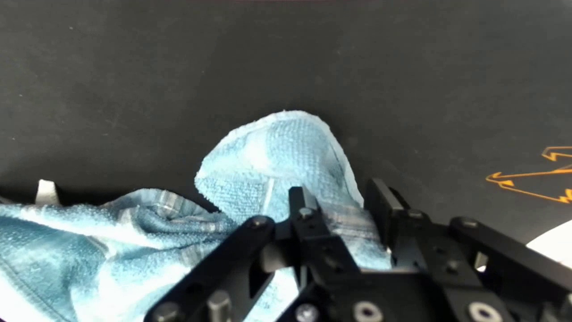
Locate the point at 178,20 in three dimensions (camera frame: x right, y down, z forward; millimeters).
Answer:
(-48, -66, 144)

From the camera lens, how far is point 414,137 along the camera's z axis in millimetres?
177

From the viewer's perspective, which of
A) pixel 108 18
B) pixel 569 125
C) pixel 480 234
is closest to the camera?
pixel 480 234

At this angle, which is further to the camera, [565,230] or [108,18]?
[565,230]

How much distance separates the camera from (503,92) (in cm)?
15.7

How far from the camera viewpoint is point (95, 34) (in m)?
0.150

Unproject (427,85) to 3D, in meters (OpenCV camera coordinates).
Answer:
(0.075, -0.039, 0.157)

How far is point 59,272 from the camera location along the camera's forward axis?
0.719 ft

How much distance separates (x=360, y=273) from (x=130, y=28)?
14.8 cm

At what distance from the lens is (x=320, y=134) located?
16.3cm

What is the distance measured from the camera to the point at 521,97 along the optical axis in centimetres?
15.8

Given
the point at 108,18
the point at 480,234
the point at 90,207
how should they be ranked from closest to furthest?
1. the point at 480,234
2. the point at 108,18
3. the point at 90,207

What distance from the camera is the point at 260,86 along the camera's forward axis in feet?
0.533

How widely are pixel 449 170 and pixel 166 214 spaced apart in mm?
188

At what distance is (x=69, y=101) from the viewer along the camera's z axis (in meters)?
0.176

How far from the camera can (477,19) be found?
0.136m

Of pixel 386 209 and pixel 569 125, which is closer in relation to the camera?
pixel 386 209

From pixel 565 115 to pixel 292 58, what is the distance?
0.149 m

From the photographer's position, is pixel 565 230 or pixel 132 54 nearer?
pixel 132 54

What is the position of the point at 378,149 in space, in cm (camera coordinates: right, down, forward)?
(5.8, -0.7, 18.4)

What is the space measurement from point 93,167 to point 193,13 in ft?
0.432

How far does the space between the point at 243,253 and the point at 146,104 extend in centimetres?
11.5

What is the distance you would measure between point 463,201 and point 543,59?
0.321 feet
